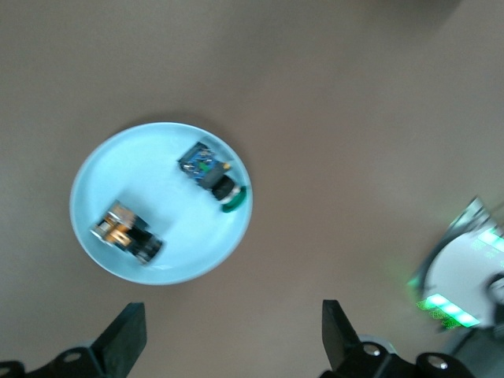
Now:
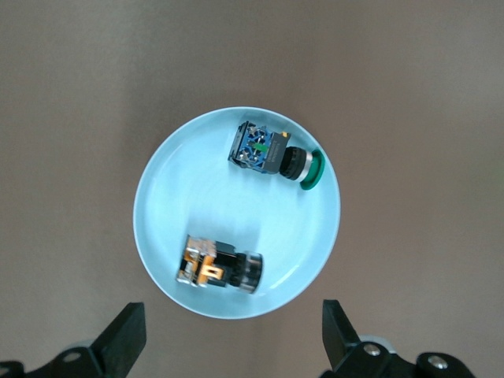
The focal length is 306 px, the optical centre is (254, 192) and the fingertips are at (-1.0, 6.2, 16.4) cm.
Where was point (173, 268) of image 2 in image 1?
[92, 221]
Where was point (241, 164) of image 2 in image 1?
[184, 171]
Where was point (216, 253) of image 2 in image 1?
[131, 226]
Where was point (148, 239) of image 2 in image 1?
[85, 189]
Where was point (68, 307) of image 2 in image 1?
out of view
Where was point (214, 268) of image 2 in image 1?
[124, 236]
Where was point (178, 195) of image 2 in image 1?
[125, 168]
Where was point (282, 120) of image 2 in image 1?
[230, 155]
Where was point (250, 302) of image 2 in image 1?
[139, 271]
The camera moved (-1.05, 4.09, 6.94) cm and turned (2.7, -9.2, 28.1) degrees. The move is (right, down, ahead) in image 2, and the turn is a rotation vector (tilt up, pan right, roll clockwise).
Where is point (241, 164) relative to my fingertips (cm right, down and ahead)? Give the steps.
In image 1: (184, 171)
Lens distortion: small
With the camera's turn undone = (184, 171) rotated by (-2.7, 9.2, -28.1) degrees = (234, 208)
Disparity in y = 208 − 164 = 44 px
Pixels from centre = 208 − 192 = 16 px
Depth = (focal length × move down − pixels from centre × move ahead) ÷ disparity = (306 × 4.09 − 16 × 6.94) ÷ 44 = (1251.54 − 111.04) ÷ 44 = 1140.5 ÷ 44 = 25.9 cm
Right of the camera = (x − centre x) × depth ÷ focal length = (241 − 254) × 25.9 ÷ 306 = -1.1 cm
Down from the camera = (y − centre y) × depth ÷ focal length = (164 − 192) × 25.9 ÷ 306 = -2.4 cm
Offset = (right, down, depth) − fingertips = (-1.1, -2.4, 25.9) − (-1.0, 6.2, 16.4) = (-0.1, -8.6, 9.5) cm
Between the fingers? no
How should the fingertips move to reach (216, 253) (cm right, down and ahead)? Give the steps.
In image 1: (131, 226)
Lens distortion: small
With the camera's turn undone = (131, 226) rotated by (-2.7, 9.2, -28.1) degrees = (215, 279)
Disparity in y = 279 − 253 = 26 px
Pixels from centre = 279 − 192 = 87 px
Depth = (focal length × move down − pixels from centre × move ahead) ÷ disparity = (306 × 4.09 − 87 × 6.94) ÷ 26 = (1251.54 − 603.78) ÷ 26 = 647.76 ÷ 26 = 24.9 cm
Right of the camera = (x − centre x) × depth ÷ focal length = (216 − 254) × 24.9 ÷ 306 = -3.1 cm
Down from the camera = (y − centre y) × depth ÷ focal length = (253 − 192) × 24.9 ÷ 306 = 5.0 cm
Offset = (right, down, depth) − fingertips = (-3.1, 5.0, 24.9) − (-1.0, 6.2, 16.4) = (-2.1, -1.2, 8.5) cm
Between the fingers? no
